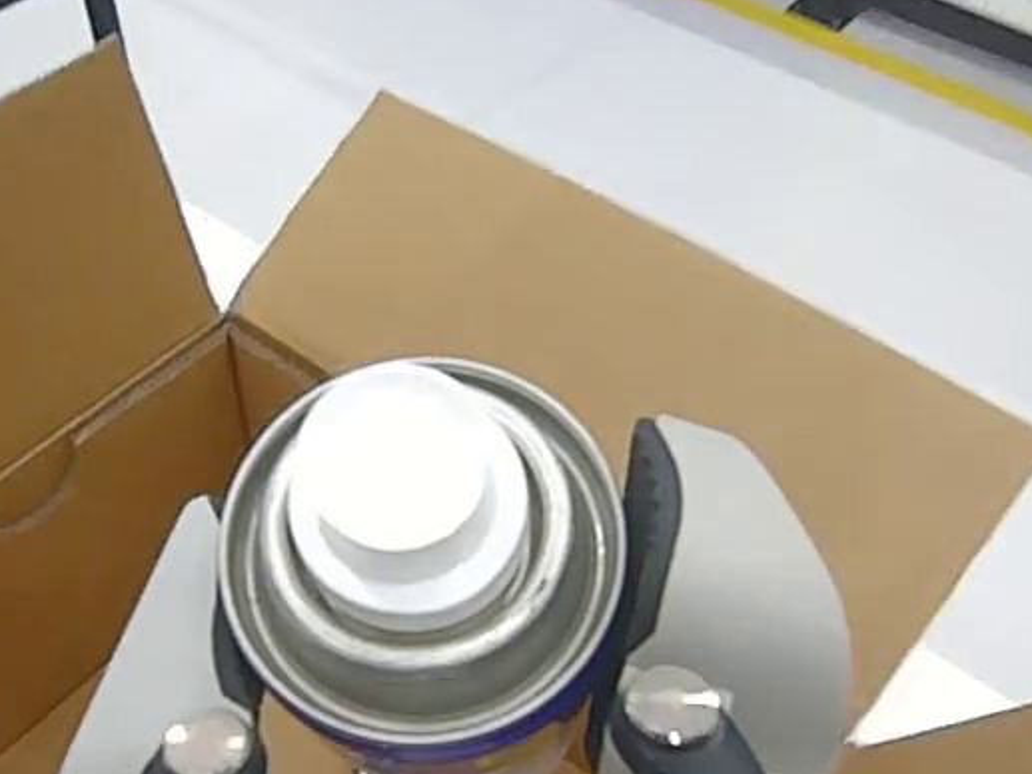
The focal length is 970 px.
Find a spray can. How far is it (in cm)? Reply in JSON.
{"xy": [428, 533], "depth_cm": 8.4}
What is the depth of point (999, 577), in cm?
130.8
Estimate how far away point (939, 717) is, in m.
0.495
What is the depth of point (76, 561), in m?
0.424
